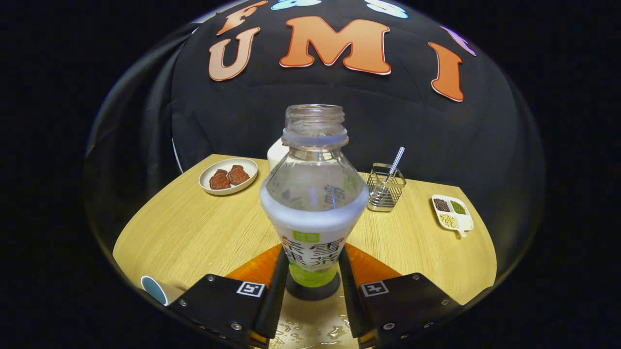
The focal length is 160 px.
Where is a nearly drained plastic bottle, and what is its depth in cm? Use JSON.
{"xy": [313, 188], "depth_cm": 7.2}
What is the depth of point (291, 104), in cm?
48.5
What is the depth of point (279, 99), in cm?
48.1
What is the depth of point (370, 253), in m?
0.251
